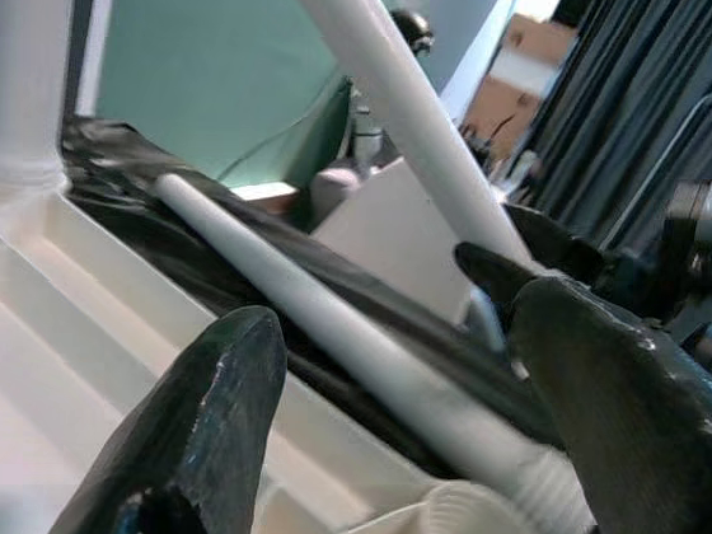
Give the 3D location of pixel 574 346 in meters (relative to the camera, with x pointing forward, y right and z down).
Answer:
(0.084, 0.035, 0.013)

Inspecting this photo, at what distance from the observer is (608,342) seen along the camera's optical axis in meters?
0.07

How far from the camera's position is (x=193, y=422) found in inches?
2.51

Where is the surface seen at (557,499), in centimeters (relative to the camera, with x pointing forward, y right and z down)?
(25.4, 9.9, 11.4)

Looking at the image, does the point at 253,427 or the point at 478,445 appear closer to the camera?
the point at 253,427

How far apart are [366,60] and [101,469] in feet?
0.84

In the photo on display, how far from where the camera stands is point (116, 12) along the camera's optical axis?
0.81m

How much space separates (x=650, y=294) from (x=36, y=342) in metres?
0.32

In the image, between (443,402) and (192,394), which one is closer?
(192,394)

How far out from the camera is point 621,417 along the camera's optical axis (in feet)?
0.23

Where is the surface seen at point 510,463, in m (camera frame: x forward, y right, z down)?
(0.269, 0.080, 0.102)

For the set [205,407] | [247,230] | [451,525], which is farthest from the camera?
[247,230]

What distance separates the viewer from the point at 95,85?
0.84 metres

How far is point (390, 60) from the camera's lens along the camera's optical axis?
0.27 m

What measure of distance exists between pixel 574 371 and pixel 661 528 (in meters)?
0.03

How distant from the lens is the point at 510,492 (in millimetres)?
262

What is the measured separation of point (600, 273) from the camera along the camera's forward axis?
0.30m

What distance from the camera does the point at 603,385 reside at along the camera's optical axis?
0.07 meters

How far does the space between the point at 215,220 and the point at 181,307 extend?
106mm

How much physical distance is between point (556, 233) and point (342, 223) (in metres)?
0.75

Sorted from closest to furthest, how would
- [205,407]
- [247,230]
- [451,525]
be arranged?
[205,407] < [451,525] < [247,230]

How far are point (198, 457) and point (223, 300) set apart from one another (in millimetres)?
333

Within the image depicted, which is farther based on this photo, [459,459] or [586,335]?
[459,459]
